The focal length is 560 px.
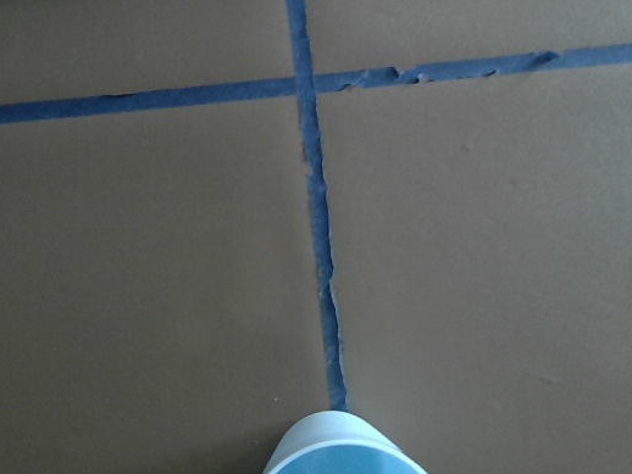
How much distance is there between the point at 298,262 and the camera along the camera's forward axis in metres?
0.29

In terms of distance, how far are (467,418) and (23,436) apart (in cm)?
22.4

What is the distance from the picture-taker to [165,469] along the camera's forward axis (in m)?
0.28

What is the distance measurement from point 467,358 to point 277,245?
0.11 m

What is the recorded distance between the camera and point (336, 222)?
29.0cm

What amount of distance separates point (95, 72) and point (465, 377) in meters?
0.25

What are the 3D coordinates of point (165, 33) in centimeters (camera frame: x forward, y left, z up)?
(29.2, 7.8, 10.6)

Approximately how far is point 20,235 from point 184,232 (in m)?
0.08

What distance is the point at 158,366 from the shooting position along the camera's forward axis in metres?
0.28

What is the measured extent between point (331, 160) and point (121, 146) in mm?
108

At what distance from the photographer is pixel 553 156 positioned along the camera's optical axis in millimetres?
296

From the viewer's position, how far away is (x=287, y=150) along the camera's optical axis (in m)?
0.29

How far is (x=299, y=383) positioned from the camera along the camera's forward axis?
0.28 m

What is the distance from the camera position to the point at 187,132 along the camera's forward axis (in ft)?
0.95

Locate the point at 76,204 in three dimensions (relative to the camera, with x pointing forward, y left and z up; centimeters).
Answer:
(28.5, 12.3, 1.7)

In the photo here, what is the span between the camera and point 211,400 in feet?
0.93

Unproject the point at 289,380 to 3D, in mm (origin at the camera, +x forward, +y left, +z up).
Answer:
(285, 13, -73)

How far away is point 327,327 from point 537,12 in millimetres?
198
